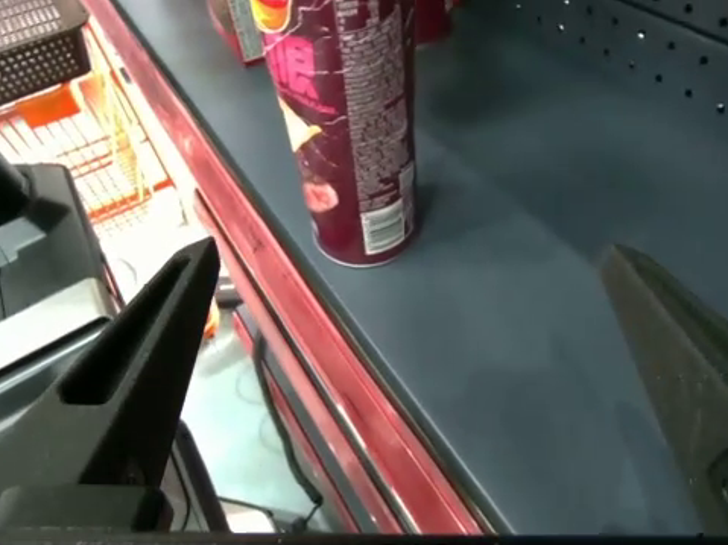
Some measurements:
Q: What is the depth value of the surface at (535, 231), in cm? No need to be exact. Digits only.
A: 31
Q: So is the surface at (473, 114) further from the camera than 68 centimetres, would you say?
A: no
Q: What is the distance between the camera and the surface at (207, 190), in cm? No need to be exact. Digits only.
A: 42
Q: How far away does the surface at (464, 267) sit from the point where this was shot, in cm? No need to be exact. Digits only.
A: 30
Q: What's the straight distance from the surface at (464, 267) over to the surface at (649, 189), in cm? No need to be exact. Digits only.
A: 13
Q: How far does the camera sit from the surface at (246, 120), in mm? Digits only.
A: 412
